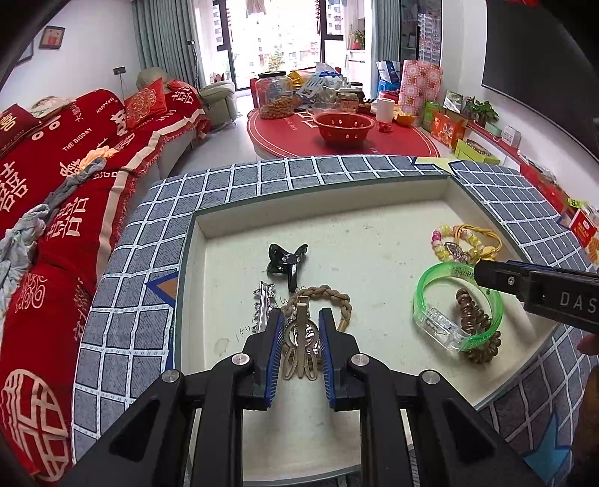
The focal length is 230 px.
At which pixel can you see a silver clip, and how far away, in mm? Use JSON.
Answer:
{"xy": [264, 305], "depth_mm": 161}

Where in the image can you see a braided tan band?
(331, 296)

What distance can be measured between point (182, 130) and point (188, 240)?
1.571 metres

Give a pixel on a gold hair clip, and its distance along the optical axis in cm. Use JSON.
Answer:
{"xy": [301, 348], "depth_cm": 13.8}

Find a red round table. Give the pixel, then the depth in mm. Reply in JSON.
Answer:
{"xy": [290, 136], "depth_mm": 689}

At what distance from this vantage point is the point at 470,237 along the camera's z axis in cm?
19.4

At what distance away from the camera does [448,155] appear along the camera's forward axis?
5.014 ft

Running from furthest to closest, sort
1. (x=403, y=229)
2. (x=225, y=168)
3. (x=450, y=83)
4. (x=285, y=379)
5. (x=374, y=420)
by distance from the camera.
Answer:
(x=450, y=83) > (x=225, y=168) > (x=403, y=229) > (x=285, y=379) > (x=374, y=420)

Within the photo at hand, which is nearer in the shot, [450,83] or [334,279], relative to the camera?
[334,279]

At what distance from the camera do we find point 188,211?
0.845 ft

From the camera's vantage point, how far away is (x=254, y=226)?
0.217 meters

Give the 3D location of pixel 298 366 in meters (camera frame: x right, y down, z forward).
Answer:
(-0.002, 0.069, 0.133)

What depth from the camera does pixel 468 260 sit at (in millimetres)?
173

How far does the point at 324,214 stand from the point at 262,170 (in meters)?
0.136

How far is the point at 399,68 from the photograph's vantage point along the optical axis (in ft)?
6.342

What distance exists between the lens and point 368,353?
138mm

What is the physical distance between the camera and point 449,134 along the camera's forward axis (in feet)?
5.169

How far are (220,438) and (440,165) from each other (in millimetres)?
417

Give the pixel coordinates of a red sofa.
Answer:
(56, 169)

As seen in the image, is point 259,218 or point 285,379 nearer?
point 285,379

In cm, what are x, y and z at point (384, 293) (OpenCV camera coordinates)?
(6.2, 2.8, 16.6)

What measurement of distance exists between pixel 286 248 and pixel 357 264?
6.2 centimetres
